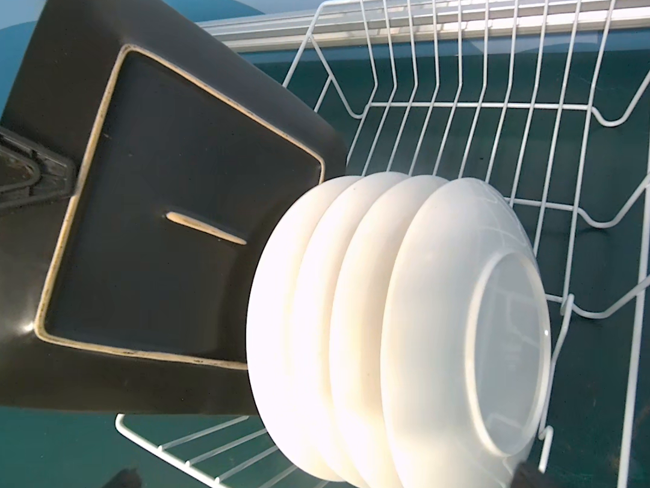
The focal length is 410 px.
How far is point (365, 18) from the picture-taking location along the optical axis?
0.46m

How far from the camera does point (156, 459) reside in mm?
401

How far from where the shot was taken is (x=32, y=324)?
16.7 cm

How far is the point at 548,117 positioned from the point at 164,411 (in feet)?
1.41

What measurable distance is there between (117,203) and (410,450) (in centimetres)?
17.9

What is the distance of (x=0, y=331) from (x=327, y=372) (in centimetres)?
14.6

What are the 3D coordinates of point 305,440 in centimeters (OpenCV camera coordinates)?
(-1.1, 10.3, 22.4)

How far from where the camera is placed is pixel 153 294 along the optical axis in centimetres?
20.3

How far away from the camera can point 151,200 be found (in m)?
0.20

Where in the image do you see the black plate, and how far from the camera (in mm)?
[160,250], 205 mm

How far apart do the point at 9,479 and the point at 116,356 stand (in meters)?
0.42

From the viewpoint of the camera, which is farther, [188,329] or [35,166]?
[188,329]

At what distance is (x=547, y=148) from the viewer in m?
0.41

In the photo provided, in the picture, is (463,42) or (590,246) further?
(463,42)

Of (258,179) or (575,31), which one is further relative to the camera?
(575,31)

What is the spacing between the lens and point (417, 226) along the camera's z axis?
0.709ft

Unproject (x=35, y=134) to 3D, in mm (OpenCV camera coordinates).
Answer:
(-129, -45, 178)

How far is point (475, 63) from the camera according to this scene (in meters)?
0.49
